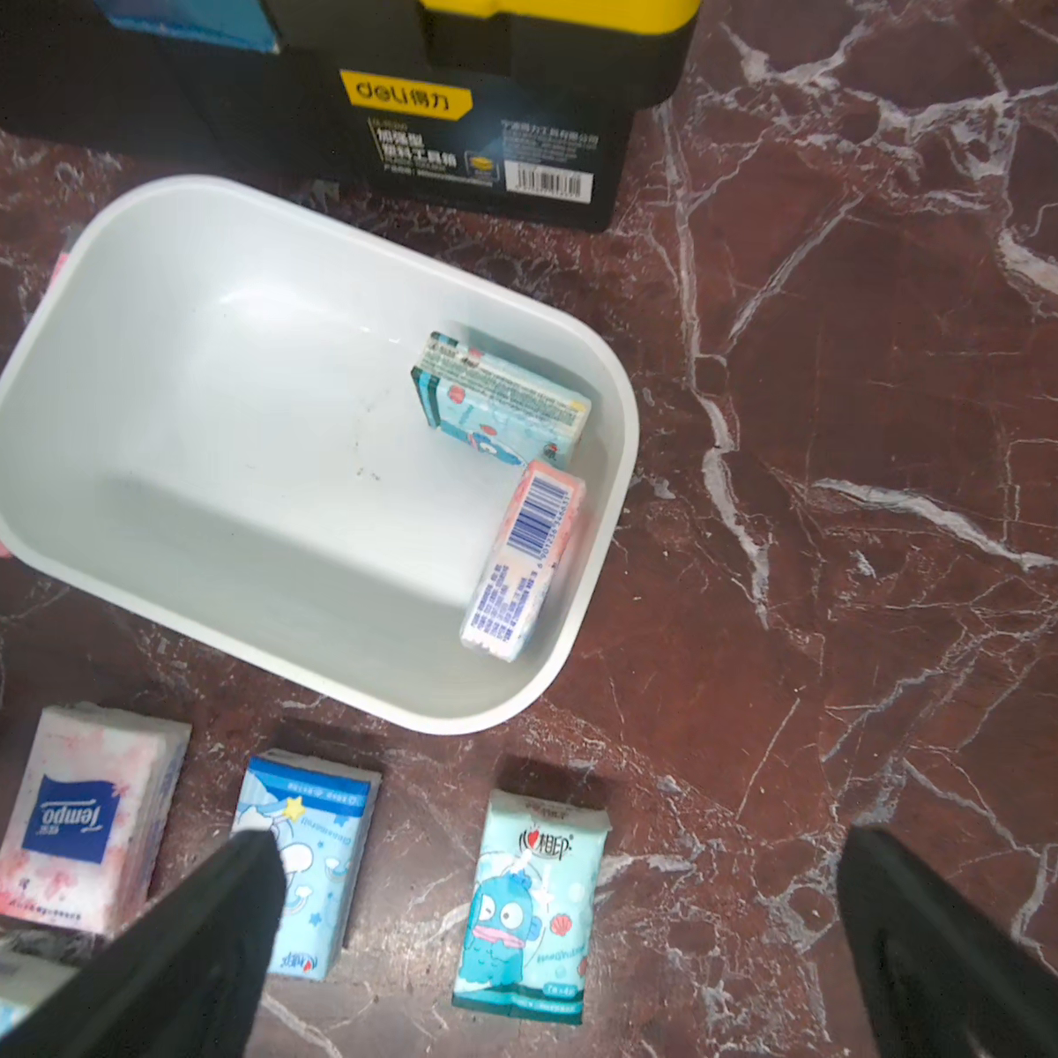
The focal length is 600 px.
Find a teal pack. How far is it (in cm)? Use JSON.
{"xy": [540, 846], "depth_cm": 24.6}
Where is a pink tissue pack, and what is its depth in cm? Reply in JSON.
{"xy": [70, 875], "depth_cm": 23.9}
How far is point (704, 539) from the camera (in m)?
0.30
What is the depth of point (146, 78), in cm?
26.1
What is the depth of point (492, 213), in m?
0.31
